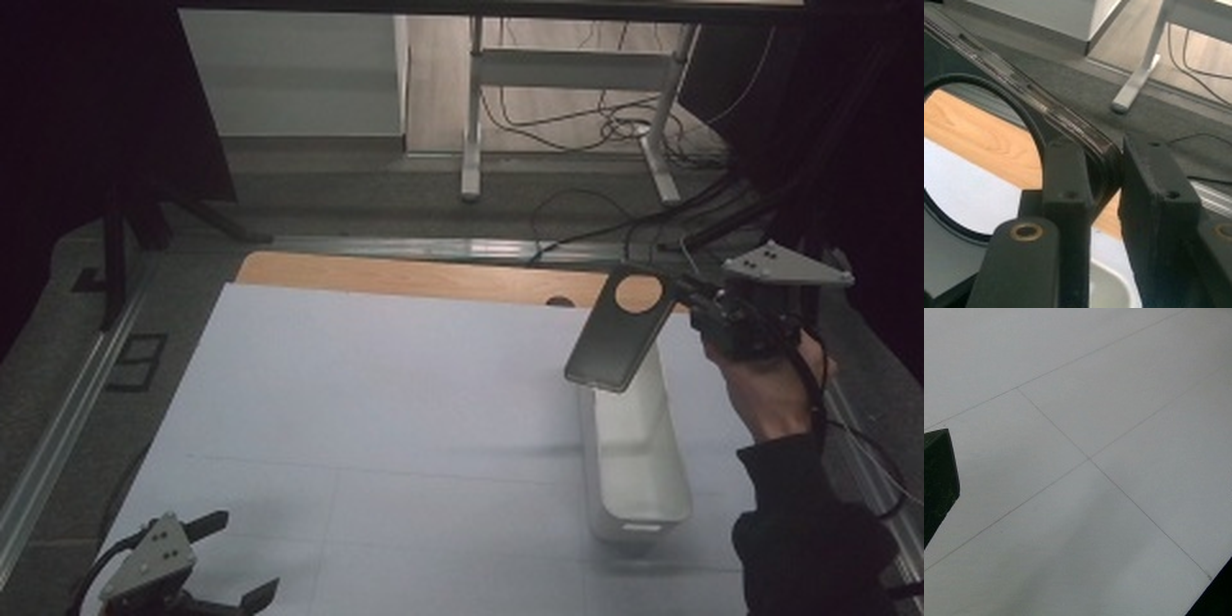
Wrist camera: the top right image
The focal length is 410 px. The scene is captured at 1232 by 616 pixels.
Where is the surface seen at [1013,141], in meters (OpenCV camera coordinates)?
(-0.081, -0.015, 0.505)

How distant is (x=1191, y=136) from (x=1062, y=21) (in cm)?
75.8

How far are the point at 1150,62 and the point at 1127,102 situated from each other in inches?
10.45

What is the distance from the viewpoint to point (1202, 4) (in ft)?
5.166

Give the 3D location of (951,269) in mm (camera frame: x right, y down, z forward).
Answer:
(-41, 37, 130)

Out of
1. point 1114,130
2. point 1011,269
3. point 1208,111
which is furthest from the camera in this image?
point 1208,111

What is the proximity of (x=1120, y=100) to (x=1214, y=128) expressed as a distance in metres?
0.390

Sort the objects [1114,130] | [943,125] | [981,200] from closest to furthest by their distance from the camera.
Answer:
[981,200] < [943,125] < [1114,130]

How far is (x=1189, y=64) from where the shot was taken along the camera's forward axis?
1.940 metres

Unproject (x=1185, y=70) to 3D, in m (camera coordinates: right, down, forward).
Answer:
(0.500, -0.388, 1.905)

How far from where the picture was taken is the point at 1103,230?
426 mm

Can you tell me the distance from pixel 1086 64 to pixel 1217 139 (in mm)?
641

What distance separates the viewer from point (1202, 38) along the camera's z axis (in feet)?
7.058

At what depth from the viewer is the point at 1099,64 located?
5.971ft

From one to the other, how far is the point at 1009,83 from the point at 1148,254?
0.047 metres

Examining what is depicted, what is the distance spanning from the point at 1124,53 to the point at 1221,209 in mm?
917

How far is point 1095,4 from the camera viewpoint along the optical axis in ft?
5.592

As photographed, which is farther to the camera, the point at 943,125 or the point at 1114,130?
the point at 1114,130

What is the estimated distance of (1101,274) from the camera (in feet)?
0.868

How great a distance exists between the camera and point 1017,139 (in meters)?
0.508

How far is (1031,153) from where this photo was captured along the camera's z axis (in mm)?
496

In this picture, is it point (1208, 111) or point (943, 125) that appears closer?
point (943, 125)

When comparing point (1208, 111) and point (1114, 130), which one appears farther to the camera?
point (1208, 111)
